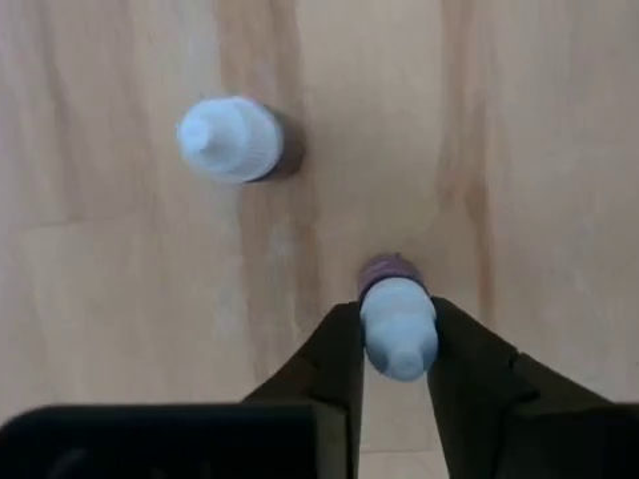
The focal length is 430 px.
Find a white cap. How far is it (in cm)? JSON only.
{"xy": [229, 128], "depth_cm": 7.9}
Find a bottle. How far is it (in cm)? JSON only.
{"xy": [397, 308], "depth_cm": 9.0}
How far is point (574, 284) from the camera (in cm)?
11.9
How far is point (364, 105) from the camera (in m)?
0.116
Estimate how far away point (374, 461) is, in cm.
13.2
